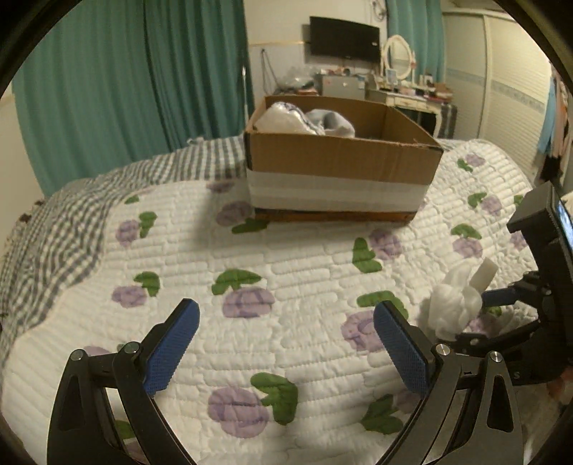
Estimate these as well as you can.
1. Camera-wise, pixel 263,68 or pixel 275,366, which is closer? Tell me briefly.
pixel 275,366
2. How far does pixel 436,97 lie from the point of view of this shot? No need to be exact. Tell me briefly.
The depth is 1.4 m.
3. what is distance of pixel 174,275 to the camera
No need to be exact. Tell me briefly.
Pixel 174,275 sits about 0.2 m away.
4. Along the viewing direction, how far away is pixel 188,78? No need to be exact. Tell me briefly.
1.4 m.
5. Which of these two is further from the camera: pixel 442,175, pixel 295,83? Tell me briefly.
The farther one is pixel 295,83.
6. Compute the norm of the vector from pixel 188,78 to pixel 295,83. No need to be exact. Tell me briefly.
About 1.0 m.
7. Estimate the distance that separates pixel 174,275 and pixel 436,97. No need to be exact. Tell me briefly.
Best guess: 2.5 m.
